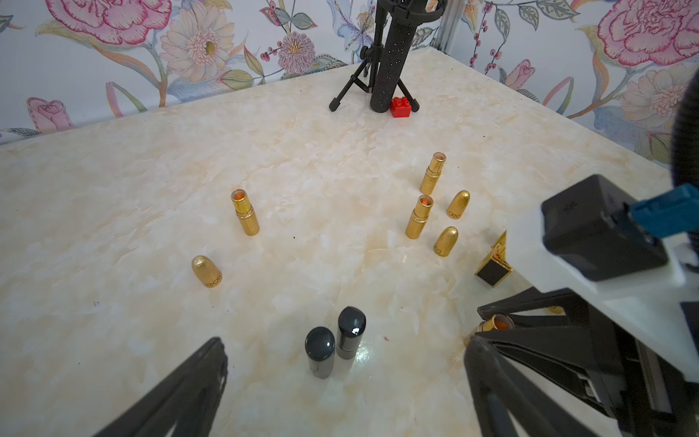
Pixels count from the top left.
- what's the forward distance to the gold bullet-shaped lipstick cap at (207, 272) from the fingertips along the tool axis
- Around 5.1 inches.
- In this wrist-cam shot, is the gold bullet-shaped lipstick cap at (207, 272) on the left or the right side of the fingers?
- Left.
